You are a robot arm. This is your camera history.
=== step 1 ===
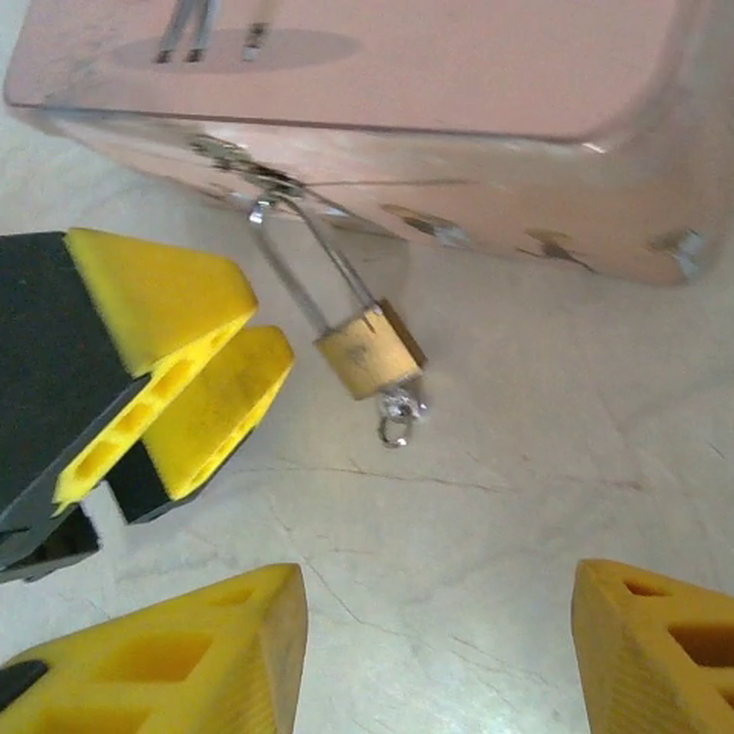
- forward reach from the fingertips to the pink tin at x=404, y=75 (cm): 7
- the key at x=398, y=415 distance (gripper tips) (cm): 12
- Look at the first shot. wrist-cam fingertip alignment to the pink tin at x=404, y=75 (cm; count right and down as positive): [-1, -7]
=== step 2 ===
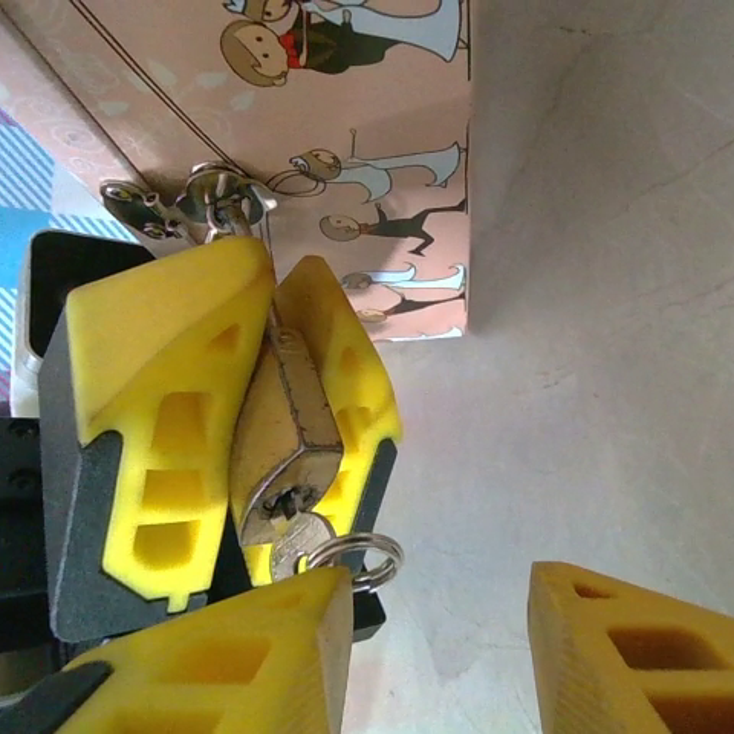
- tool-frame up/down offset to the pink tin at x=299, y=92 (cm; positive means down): -7
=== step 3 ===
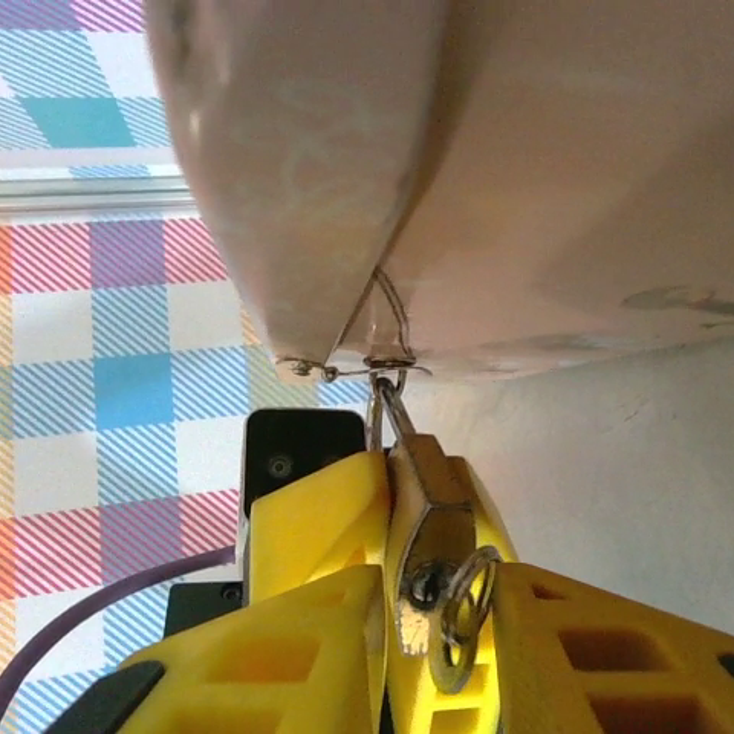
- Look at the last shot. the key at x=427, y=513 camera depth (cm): 9
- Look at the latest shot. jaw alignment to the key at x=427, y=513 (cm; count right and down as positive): [0, -1]
